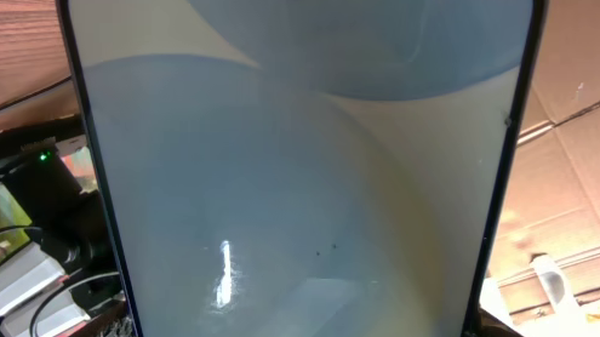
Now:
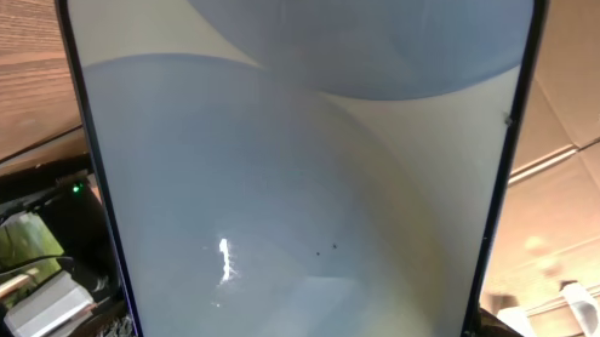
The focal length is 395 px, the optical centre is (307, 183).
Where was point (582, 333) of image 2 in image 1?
[548, 303]
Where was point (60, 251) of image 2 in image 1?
[28, 222]
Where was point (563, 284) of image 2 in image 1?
[533, 256]
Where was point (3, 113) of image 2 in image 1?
out of view
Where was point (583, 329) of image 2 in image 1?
[550, 298]
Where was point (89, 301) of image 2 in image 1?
[60, 272]
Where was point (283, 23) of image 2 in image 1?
moved
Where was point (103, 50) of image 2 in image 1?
moved
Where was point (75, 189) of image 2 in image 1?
[42, 157]
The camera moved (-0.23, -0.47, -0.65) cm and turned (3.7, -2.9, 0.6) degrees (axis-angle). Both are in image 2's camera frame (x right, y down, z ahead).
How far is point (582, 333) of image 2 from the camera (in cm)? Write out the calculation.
Same point in image 1: (548, 303)
Lens distortion: small
Corrected for the turn = (548, 303) rotated by (-3.7, 2.9, -0.6) degrees = (584, 333)
Parallax in x = 584 − 582 = 2 px, too small to triangulate
Estimated depth ≈ 87.8 cm
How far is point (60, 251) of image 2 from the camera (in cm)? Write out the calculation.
Same point in image 1: (28, 222)
Lens distortion: small
Corrected for the turn = (28, 222) rotated by (-3.7, 2.9, -0.6) degrees = (55, 249)
Parallax in x = 55 − 60 = -5 px, too small to triangulate
Estimated depth ≈ 45.2 cm
